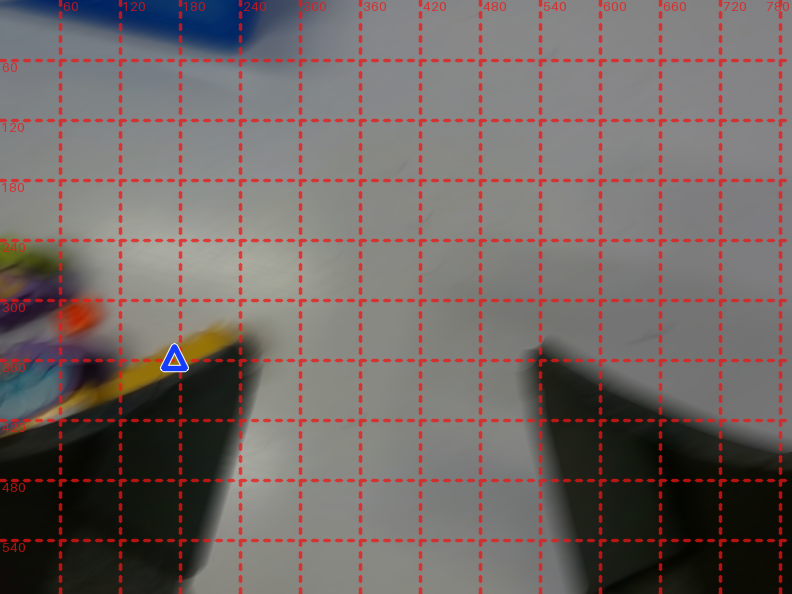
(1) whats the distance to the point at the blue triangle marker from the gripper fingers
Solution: about 162mm
